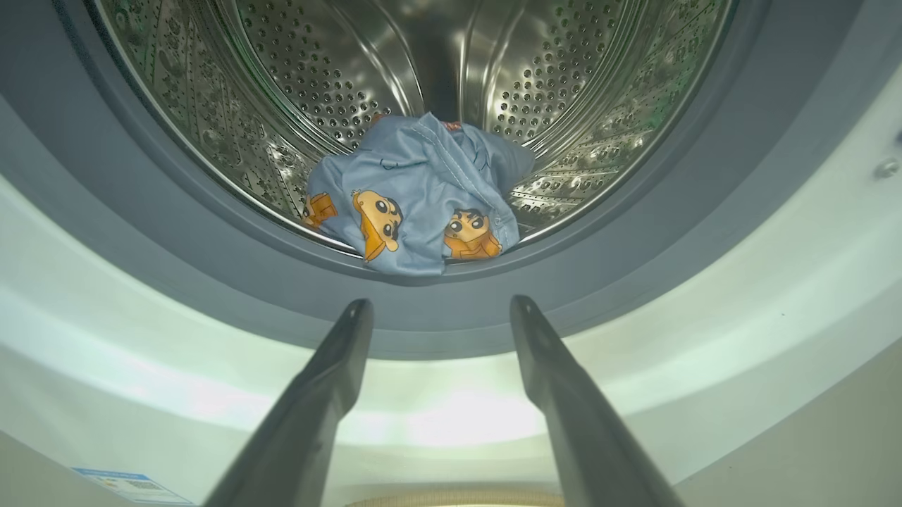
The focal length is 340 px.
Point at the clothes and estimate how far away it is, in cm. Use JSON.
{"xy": [416, 201], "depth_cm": 21.9}
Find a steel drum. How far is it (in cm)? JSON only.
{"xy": [564, 85], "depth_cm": 39.6}
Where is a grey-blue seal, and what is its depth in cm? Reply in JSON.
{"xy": [669, 211], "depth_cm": 15.7}
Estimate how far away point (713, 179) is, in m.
0.141
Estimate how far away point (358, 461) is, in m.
0.246
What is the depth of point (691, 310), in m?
0.177
